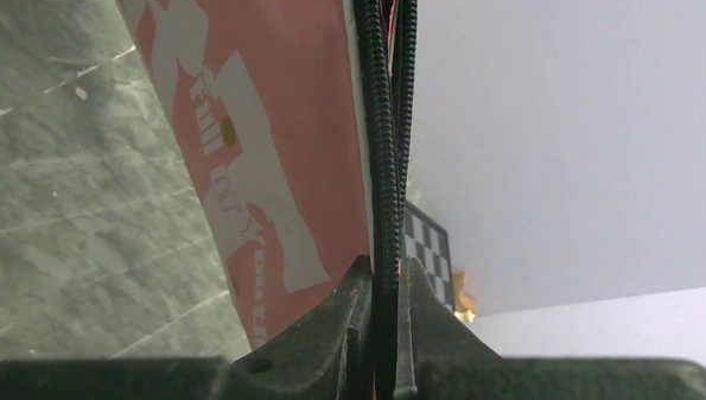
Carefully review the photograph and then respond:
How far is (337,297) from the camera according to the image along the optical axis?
4.21 inches

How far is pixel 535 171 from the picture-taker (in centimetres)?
73.2

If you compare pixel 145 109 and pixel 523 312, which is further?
pixel 523 312

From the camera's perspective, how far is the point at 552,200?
0.748 metres

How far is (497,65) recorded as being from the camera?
0.668 metres

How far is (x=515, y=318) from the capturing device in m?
0.861

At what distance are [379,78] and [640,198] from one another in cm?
71.9

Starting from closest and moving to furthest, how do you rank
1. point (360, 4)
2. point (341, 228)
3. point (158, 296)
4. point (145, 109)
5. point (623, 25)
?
point (360, 4) < point (341, 228) < point (158, 296) < point (145, 109) < point (623, 25)

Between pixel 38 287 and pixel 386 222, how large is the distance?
0.208 m

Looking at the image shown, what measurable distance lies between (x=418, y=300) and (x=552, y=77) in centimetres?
63.4

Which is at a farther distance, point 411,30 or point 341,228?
point 341,228

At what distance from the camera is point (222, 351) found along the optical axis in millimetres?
353

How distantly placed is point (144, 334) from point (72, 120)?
0.401 ft

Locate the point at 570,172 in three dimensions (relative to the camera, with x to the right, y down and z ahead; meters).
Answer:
(0.316, -0.040, 0.718)

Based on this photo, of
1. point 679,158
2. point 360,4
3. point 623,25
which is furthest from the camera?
point 679,158

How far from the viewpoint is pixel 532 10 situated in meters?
0.619

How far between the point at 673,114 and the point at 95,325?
2.232ft

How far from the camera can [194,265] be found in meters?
0.346

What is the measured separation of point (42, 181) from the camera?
26.7 centimetres

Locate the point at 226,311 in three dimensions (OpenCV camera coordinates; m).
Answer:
(-0.086, 0.076, 0.364)

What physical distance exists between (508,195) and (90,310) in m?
0.617

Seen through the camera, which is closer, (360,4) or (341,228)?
(360,4)

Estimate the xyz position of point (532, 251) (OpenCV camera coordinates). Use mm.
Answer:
(290, 83, 806)
